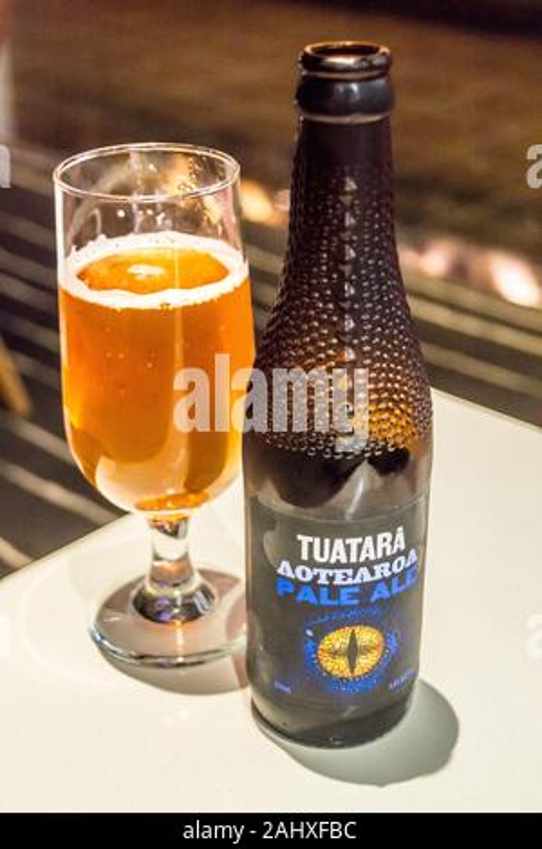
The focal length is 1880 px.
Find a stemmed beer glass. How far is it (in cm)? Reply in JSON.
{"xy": [156, 373], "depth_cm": 62.1}
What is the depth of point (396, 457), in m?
0.592
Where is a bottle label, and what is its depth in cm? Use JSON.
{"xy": [336, 604], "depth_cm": 58.0}
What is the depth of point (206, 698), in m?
0.635
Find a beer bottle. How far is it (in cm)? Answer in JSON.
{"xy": [336, 470], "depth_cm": 58.5}
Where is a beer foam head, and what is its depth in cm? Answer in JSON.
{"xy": [149, 270], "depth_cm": 63.6}
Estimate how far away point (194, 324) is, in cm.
62.2
